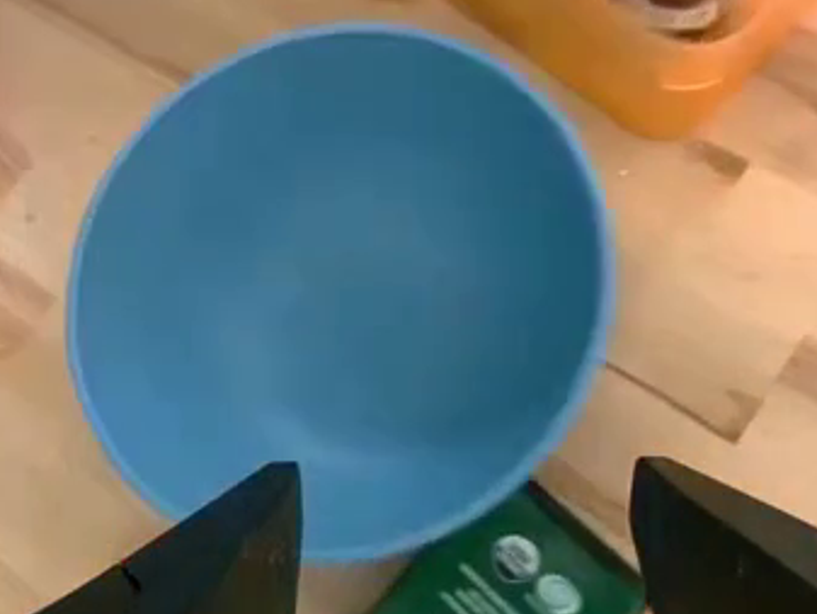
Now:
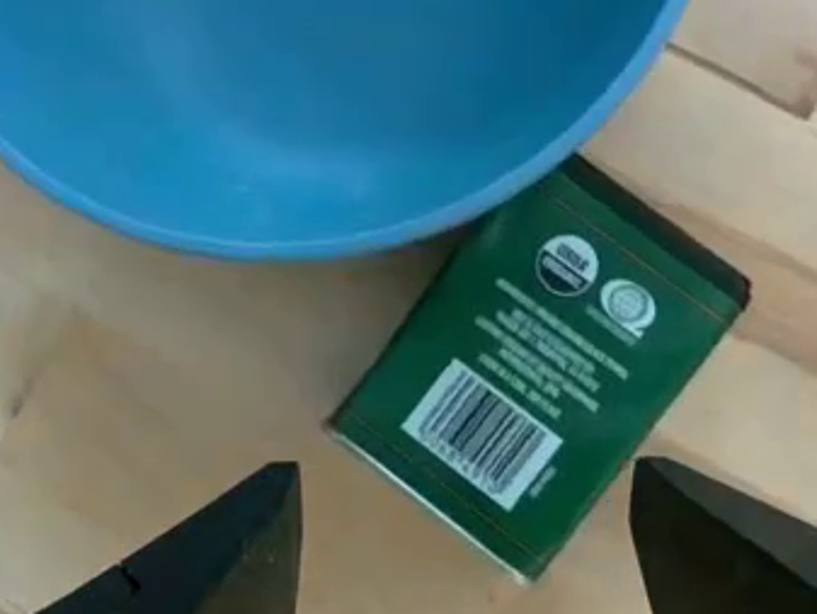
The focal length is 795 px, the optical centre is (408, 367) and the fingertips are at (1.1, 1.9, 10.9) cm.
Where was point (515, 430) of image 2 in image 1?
out of view
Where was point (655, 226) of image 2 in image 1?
[584, 538]
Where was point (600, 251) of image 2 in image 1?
[540, 549]
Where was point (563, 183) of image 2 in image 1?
[517, 495]
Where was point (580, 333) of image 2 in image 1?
out of view
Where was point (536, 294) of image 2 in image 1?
[489, 578]
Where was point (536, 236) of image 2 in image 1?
[494, 534]
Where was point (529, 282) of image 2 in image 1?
[485, 568]
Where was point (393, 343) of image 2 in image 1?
[379, 604]
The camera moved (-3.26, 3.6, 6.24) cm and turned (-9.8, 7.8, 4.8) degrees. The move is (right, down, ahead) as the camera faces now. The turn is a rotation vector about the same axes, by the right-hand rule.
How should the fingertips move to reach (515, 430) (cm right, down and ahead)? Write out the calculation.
In image 1: out of view, so can't triangulate
Depth: about 16.9 cm
Right of the camera = (x - centre x) * depth / focal length = (515 - 408) * 16.9 / 795 = 2.3 cm
Down from the camera = (y - centre y) * depth / focal length = (430 - 367) * 16.9 / 795 = 1.3 cm
From the fingertips = (right, down, depth) - fingertips = (2.3, 1.3, 16.9) - (1.1, 1.9, 10.9) = (1.2, -0.6, 6.0) cm
Would the fingertips close on that exact spot? no
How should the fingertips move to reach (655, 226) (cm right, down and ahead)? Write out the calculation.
In image 1: (584, 538)
Lens distortion: small
Without the rotation = (584, 538) rotated by (9.8, -7.8, -4.8) degrees = (478, 387)
Disparity in x = 478 - 655 = -177 px
Pixels from centre = 478 - 408 = 70 px
Depth = (focal length * move right - pixels from centre * move ahead) / disparity = (795 * (-3.26) - 70 * 6.24) / (-177) = (-2591.7 - 436.8) / (-177) = -3028.5 / (-177) = 17.1 cm
Right of the camera = (x - centre x) * depth / focal length = (655 - 408) * 17.1 / 795 = 5.3 cm
Down from the camera = (y - centre y) * depth / focal length = (226 - 367) * 17.1 / 795 = -3.0 cm
From the fingertips = (right, down, depth) - fingertips = (5.3, -3.0, 17.1) - (1.1, 1.9, 10.9) = (4.2, -4.9, 6.2) cm
Would the fingertips close on that exact spot? no
